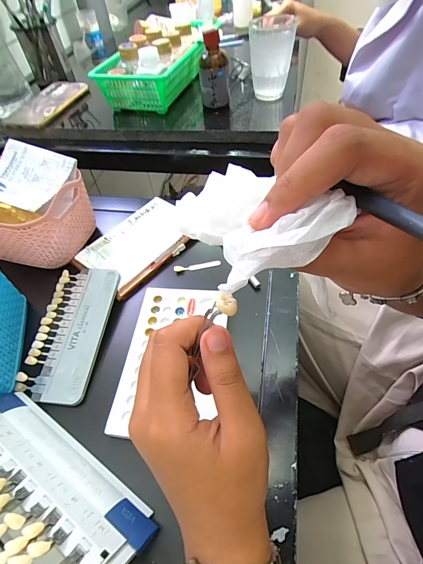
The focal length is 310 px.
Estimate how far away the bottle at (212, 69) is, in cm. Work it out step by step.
Edges: (213, 28), (215, 109)
Physical size ~ 12.0 cm
Size in pixels = sqrt((215 - 213)**2 + (109 - 28)**2) = 81 px
Depth = focal length * physical size / size in pixels = 310 * 12.0 / 81 = 45.9 cm
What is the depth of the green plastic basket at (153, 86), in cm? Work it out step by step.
Edges: (88, 77), (199, 60)
Physical size ~ 18.5 cm
Size in pixels = sqrt((199 - 88)**2 + (77 - 60)**2) = 112 px
Depth = focal length * physical size / size in pixels = 310 * 18.5 / 112 = 51.2 cm
